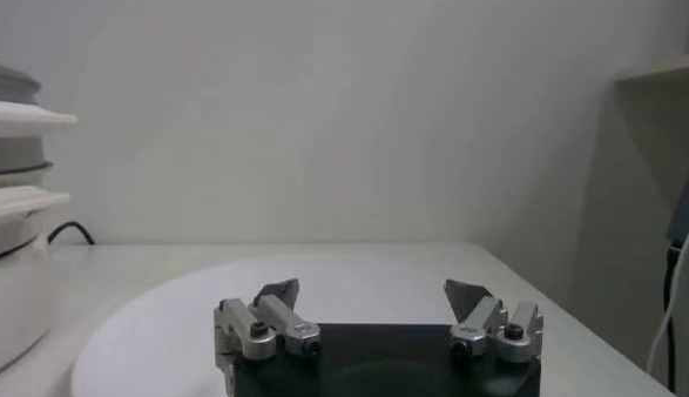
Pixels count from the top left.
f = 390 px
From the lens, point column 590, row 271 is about 669 millimeters away.
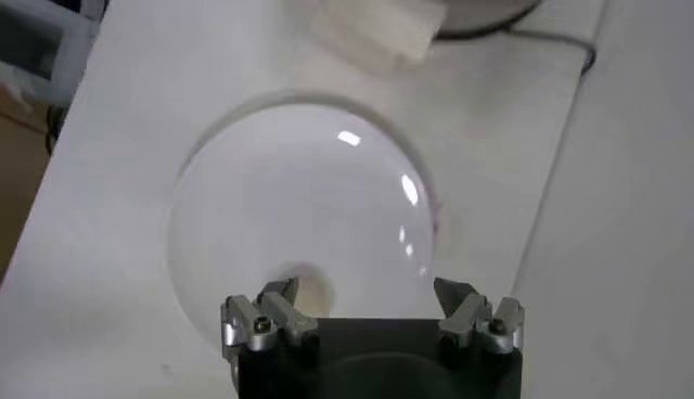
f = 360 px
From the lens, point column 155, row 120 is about 399 millimeters away.
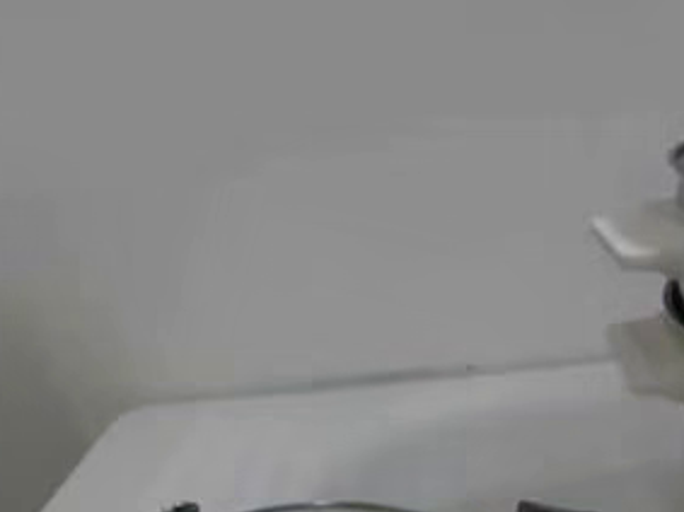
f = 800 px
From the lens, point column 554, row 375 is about 700 millimeters away.
